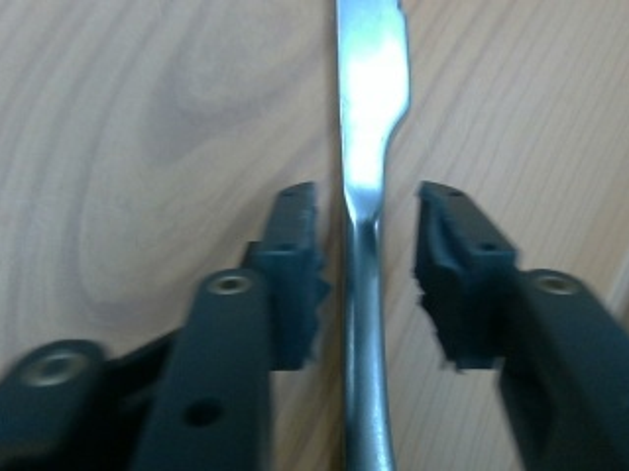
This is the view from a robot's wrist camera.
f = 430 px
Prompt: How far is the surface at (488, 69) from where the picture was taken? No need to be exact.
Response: I'd estimate 12 cm.

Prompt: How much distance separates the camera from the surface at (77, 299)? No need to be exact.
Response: Depth: 11 cm.

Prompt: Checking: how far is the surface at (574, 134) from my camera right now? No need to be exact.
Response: The camera is 13 cm from the surface at (574, 134).

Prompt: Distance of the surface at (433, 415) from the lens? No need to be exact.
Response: The surface at (433, 415) sits about 12 cm away.

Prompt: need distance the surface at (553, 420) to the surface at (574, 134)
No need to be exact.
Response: Somewhere around 10 cm.

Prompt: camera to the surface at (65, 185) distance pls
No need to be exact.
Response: Maybe 11 cm.

